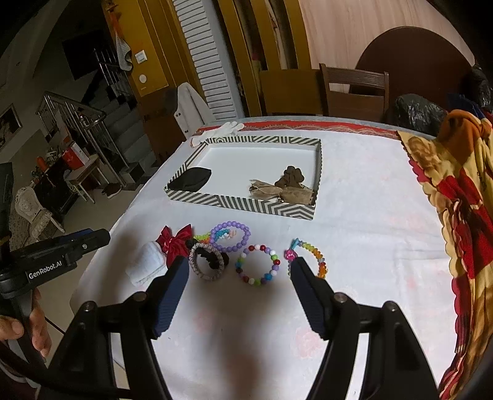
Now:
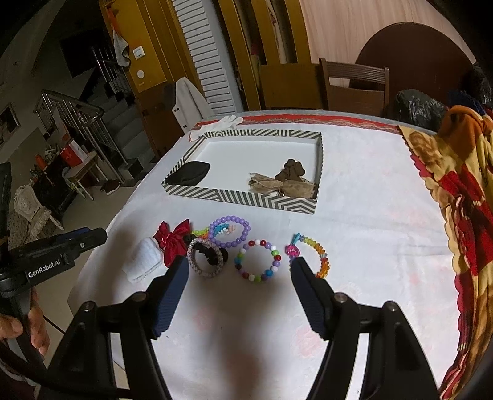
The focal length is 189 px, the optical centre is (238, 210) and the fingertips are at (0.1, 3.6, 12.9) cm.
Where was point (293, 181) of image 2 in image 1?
[292, 188]
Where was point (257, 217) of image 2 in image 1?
[257, 222]
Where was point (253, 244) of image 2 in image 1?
[253, 249]
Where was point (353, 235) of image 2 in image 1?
[352, 240]
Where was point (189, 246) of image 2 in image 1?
[191, 250]
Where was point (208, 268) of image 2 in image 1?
[209, 272]
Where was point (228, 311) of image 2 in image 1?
[228, 313]
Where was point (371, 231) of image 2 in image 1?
[369, 236]
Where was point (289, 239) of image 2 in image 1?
[288, 244]
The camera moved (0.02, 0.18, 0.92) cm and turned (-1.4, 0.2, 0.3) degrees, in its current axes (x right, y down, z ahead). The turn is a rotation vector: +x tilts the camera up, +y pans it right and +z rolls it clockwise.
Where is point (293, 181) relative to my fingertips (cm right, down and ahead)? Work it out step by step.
Match in image 1: (292, 188)
Lens distortion: small
Corrected for the turn = (292, 188) rotated by (1.4, -0.2, -0.3) degrees = (291, 183)
Shift in x = 291 − 293 = -2 px, too small to triangulate
Estimated depth ≈ 30.9 cm
Right of the camera ≈ 9.3 cm
Down from the camera ≈ -5.0 cm
Offset = (right, down, depth) − fingertips = (9.3, -5.0, 30.9) − (0.1, 3.6, 12.9) = (9.2, -8.6, 18.0) cm
Is that point where the fingertips would close? no
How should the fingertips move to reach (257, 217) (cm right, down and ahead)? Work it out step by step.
Match in image 1: (257, 222)
Lens distortion: small
Corrected for the turn = (257, 222) rotated by (1.4, -0.2, -0.3) degrees = (256, 217)
Shift in x = 256 − 257 = -1 px, too small to triangulate
Estimated depth ≈ 32.7 cm
Right of the camera = (x − centre x) × depth / focal length = (257 − 238) × 32.7 / 189 = 3.3 cm
Down from the camera = (y − centre y) × depth / focal length = (217 − 210) × 32.7 / 189 = 1.2 cm
Offset = (right, down, depth) − fingertips = (3.3, 1.2, 32.7) − (0.1, 3.6, 12.9) = (3.2, -2.4, 19.8) cm
Is that point where the fingertips would close? no
